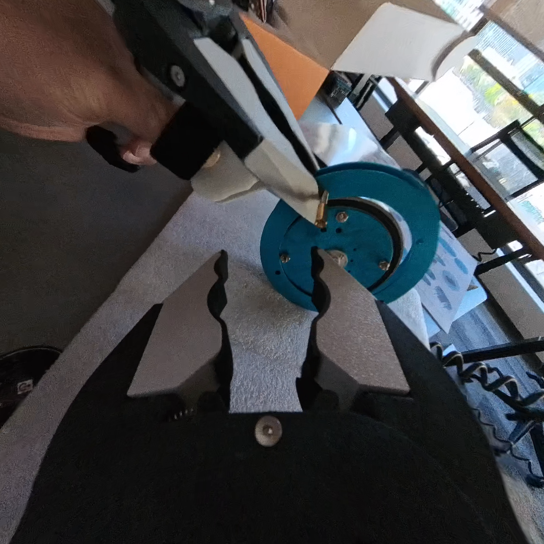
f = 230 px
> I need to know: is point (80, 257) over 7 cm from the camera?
yes
